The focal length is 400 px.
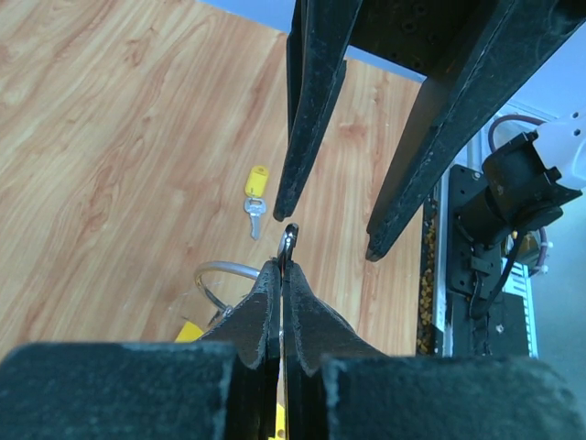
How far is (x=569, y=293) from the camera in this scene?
1.695ft

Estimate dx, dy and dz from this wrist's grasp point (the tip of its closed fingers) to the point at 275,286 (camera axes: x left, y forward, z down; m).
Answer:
(0.001, -0.033, 0.001)

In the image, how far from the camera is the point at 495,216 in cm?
46.7

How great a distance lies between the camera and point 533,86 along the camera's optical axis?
0.680 meters

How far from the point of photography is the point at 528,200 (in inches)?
16.05

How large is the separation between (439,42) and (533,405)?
135 mm

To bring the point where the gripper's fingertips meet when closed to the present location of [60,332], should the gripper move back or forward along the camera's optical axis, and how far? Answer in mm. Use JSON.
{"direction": "forward", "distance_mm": 194}

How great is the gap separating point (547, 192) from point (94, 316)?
0.451m

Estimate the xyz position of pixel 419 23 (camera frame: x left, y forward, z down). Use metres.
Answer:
(-0.043, 0.135, -0.067)

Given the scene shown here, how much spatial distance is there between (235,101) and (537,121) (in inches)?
20.58

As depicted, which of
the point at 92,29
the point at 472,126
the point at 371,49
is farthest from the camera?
the point at 92,29

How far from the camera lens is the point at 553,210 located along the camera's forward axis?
1.347ft

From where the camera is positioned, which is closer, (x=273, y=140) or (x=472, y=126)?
(x=472, y=126)

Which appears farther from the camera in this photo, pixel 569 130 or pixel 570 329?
pixel 570 329

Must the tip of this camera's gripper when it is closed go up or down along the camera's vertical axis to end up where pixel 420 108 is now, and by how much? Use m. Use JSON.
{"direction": "up", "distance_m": 0.056}

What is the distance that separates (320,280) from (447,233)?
19.4cm

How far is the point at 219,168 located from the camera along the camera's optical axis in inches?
18.61

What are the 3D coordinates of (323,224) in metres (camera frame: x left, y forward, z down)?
(-0.036, 0.472, 0.005)

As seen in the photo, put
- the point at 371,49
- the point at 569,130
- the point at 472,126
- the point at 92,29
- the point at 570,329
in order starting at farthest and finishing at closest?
1. the point at 92,29
2. the point at 570,329
3. the point at 569,130
4. the point at 371,49
5. the point at 472,126

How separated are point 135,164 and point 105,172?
0.032 meters

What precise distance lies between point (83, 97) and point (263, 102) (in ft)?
0.737

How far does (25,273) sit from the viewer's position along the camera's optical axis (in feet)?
1.177

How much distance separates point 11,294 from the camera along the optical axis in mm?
347

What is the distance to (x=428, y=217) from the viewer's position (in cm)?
52.9

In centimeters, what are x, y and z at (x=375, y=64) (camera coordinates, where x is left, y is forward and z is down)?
(-14.3, 68.9, -26.9)

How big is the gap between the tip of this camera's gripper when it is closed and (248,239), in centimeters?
29.0

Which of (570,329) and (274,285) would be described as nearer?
(274,285)
